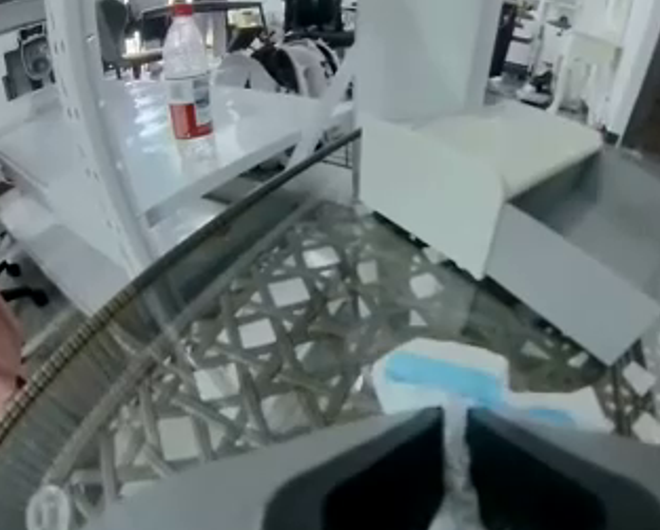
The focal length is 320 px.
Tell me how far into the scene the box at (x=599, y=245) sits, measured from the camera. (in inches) I'd estimate 9.1 in.
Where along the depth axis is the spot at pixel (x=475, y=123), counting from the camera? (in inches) The depth is 11.3 in.
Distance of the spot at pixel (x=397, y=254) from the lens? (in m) Close to 0.262 m.
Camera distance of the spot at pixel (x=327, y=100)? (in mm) Looks like 586 mm.
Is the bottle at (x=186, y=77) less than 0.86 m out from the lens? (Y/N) Y.
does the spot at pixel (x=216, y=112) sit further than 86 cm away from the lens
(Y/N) N.
